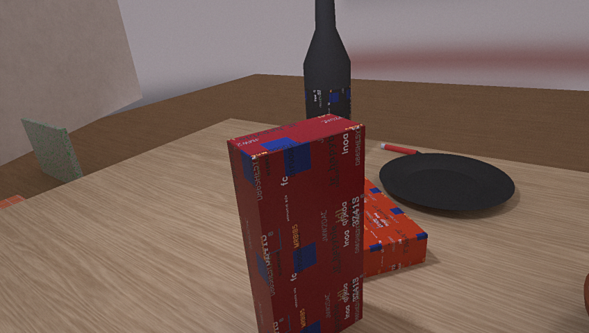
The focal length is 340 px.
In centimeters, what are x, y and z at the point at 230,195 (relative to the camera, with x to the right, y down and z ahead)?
(-10.4, 4.8, 55.8)

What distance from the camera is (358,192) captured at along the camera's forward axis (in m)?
0.262

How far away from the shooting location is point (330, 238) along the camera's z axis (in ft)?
0.862

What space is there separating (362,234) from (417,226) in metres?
0.130

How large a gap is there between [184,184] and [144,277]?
0.760 feet

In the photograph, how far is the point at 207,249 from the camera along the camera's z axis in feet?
1.429

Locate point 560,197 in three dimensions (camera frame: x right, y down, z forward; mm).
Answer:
(374, 44, 484)

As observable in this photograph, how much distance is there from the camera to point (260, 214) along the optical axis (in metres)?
0.220

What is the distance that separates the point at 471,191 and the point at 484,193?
1.8cm

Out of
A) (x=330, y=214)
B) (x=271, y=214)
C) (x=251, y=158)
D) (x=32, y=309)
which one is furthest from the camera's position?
(x=32, y=309)

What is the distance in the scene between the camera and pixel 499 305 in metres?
0.325

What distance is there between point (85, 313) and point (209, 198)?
237mm

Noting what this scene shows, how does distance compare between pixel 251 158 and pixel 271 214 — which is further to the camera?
pixel 271 214

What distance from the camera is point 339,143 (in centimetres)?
23.6

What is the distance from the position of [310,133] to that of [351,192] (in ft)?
0.191

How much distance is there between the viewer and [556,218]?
0.440m

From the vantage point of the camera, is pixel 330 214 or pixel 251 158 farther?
pixel 330 214

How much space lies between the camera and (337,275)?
282 mm

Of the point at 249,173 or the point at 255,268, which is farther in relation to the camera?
the point at 255,268

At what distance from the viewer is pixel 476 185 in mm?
523

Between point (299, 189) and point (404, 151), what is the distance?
472mm

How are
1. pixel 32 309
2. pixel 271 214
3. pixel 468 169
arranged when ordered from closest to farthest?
pixel 271 214 < pixel 32 309 < pixel 468 169

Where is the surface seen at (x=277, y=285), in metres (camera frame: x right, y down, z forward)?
(-0.012, 0.086, 0.249)
